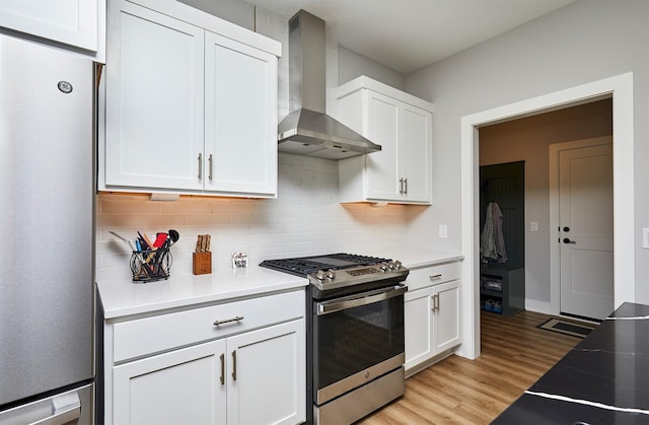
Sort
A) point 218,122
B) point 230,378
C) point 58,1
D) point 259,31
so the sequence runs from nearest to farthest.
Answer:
point 58,1 < point 230,378 < point 218,122 < point 259,31

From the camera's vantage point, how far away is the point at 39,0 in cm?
107

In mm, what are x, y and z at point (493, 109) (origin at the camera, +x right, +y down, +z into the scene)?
(1403, -860, 2744)

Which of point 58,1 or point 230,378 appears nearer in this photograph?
point 58,1

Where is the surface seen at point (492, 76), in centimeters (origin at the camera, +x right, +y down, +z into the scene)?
(140, -114, 276)

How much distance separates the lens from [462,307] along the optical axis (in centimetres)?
293

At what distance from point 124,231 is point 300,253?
121 centimetres

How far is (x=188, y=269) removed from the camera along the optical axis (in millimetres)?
2010

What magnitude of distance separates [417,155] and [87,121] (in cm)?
255

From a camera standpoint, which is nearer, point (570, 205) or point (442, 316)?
point (442, 316)

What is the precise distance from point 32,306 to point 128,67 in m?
1.15

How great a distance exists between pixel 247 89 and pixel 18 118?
1.19 metres

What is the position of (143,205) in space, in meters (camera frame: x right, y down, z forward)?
(-1.02, -0.04, 1.87)

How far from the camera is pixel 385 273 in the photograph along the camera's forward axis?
2.12m

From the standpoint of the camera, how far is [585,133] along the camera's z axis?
3920 millimetres

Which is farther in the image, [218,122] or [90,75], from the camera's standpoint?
[218,122]

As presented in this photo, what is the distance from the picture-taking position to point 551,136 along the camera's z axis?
4.20 m

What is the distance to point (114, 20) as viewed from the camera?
5.00 ft

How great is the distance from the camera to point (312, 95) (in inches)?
97.2

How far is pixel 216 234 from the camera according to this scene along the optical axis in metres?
2.12

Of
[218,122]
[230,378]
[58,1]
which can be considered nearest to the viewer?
[58,1]

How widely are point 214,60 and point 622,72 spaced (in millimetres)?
2507

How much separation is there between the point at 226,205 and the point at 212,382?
107cm
